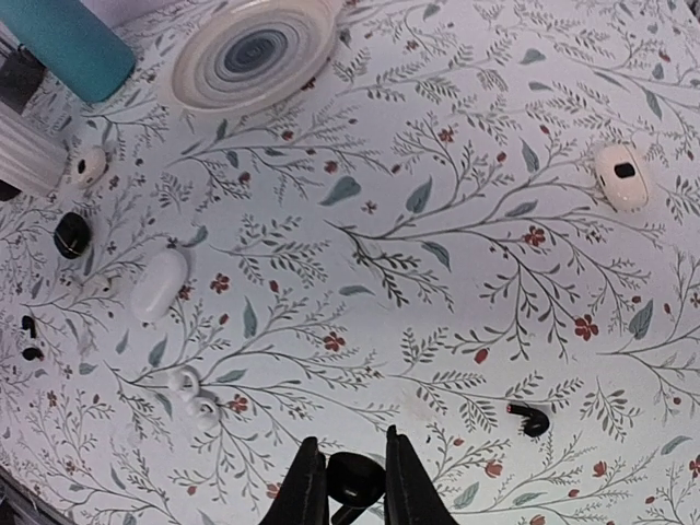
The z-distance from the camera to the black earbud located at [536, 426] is 20.8 cm.
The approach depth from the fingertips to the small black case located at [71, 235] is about 23.6 cm.
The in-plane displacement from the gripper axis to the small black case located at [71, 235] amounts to 29.5 cm left and 2.4 cm down.
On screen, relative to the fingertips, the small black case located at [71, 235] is higher.
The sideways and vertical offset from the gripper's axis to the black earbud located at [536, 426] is 12.0 cm right and 10.0 cm down.
